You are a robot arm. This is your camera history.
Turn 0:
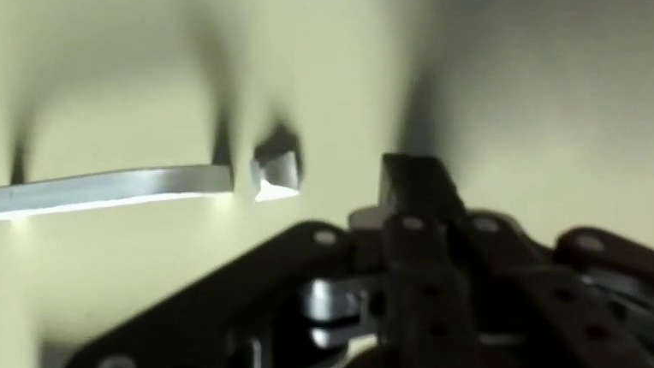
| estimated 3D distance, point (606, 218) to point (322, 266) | 10 centimetres |
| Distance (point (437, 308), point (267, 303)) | 3 centimetres |
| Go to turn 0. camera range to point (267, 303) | 10 centimetres |
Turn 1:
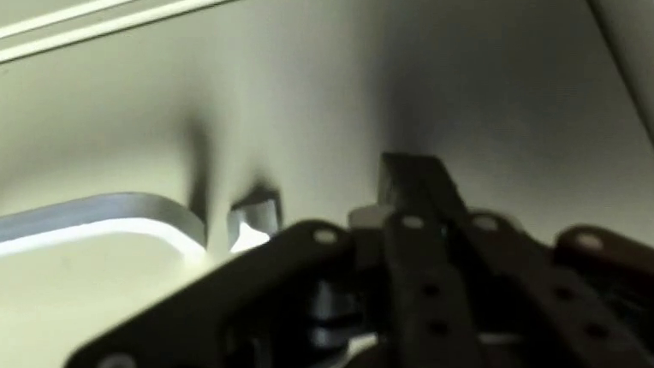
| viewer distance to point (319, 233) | 12 centimetres |
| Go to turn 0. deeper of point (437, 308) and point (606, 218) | point (606, 218) |
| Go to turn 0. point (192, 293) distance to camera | 10 centimetres |
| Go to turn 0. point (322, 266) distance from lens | 11 centimetres |
